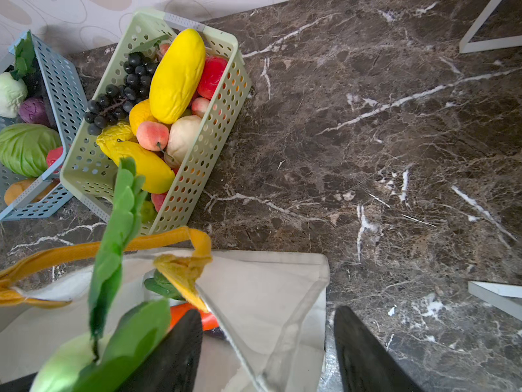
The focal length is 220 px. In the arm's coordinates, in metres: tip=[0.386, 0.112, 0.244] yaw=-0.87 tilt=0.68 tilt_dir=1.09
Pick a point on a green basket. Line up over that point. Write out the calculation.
Green basket: at (89, 170)
Spot straight below the gripper: (312, 258)
Gap right in the picture ~ -0.380 m
Gap up in the picture ~ 0.132 m
Picture right, in the arm's axes = (cos(yaw), sin(yaw)) = (cos(-0.87), sin(-0.87)) = (0.645, -0.764)
Picture up, in the arm's axes = (-sin(yaw), cos(yaw)) = (0.764, 0.645)
Move = gap right * picture right + gap up * picture up = -0.380 * (0.645, -0.764) + 0.132 * (0.764, 0.645) = (-0.144, 0.375) m
Goal = tip + move = (0.386, 0.112) + (-0.144, 0.375) = (0.242, 0.487) m
Length of the move = sqrt((-0.144)**2 + 0.375**2) = 0.402 m
Lined up before moving (within 0.02 m)? 0.402 >= 0.02, so no
